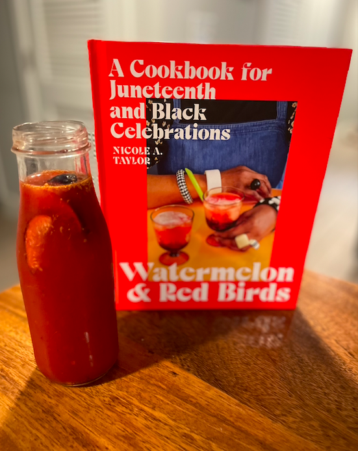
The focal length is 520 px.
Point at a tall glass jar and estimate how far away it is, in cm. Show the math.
Location: (64, 253)
Edges: (47, 123), (80, 384)
Size in the image = sqrt((80 - 47)^2 + (384 - 123)^2) = 263 px
Real size ≈ 17.0 cm
Distance from the camera = focal length * real size / size in the image = 520 * 17.0 / 263 = 33.6 cm
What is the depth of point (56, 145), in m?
0.322
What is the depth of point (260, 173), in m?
0.391
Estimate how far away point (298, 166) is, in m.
0.389
